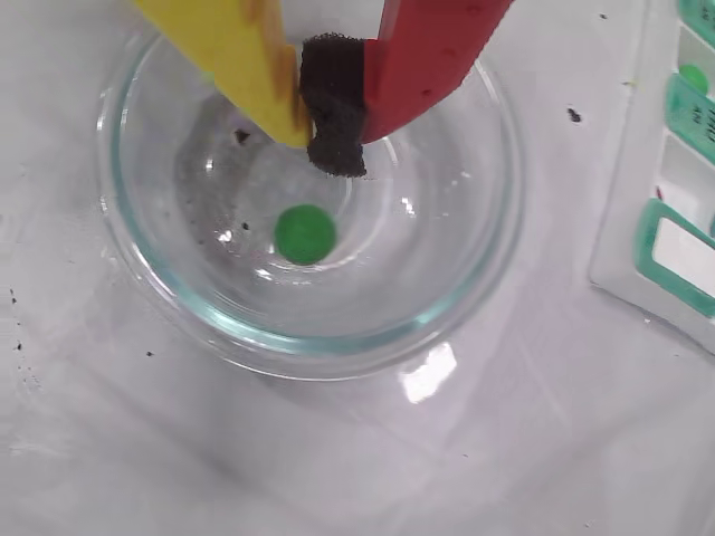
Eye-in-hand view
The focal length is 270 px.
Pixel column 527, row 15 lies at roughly 18 centimeters from the camera.
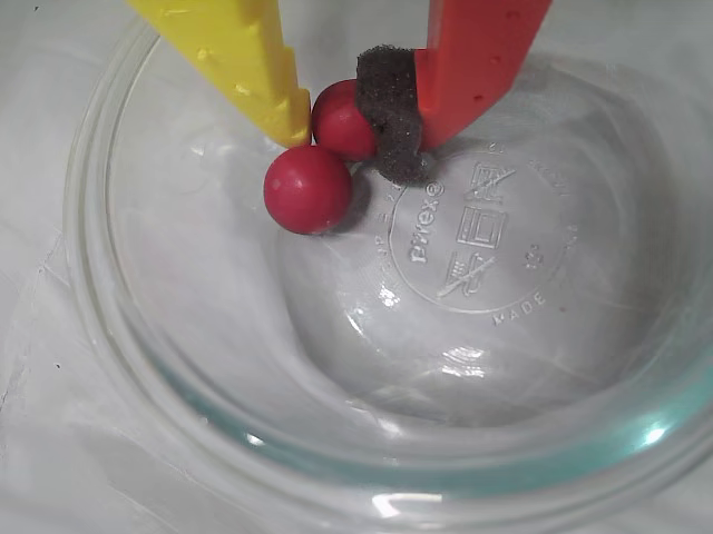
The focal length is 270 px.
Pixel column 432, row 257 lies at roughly 9 centimeters from the camera.
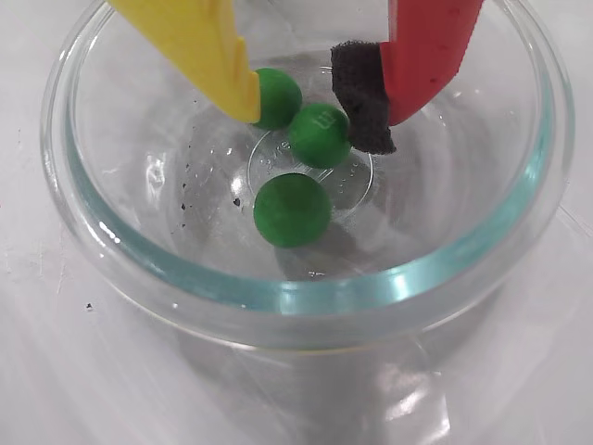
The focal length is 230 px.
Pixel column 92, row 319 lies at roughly 10 centimeters from the camera.
